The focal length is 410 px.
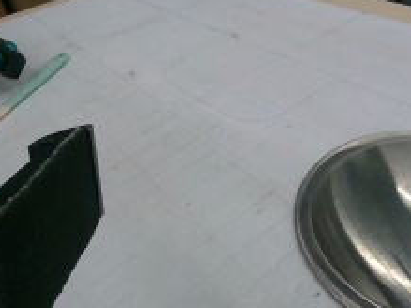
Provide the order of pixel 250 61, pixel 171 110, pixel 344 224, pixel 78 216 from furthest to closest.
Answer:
pixel 250 61 > pixel 171 110 > pixel 344 224 > pixel 78 216

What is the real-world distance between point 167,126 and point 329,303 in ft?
0.593

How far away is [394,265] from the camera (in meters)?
0.189

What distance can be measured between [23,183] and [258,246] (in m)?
0.165

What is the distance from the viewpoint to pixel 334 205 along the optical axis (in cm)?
22.5

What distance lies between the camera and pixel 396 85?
1.023 feet

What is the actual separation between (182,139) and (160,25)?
9.50 inches

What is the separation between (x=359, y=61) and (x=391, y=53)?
3.1 cm

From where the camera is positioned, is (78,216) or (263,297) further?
(263,297)

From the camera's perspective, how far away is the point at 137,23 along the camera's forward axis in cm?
50.6

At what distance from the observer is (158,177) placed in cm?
27.3

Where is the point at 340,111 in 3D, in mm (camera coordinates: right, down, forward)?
(101, -31, 296)

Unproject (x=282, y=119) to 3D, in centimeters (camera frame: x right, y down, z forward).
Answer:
(5.8, -2.6, 30.1)

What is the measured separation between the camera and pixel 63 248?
79mm

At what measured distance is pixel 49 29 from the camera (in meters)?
0.536

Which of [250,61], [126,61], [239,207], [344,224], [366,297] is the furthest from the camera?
[126,61]

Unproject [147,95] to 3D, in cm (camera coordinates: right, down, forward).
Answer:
(-5.1, -5.3, 36.2)

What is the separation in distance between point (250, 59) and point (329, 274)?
0.243 meters

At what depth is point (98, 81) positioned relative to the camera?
0.397 m

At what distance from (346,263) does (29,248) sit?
164 mm

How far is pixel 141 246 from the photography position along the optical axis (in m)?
0.231

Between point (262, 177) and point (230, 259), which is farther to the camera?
point (262, 177)
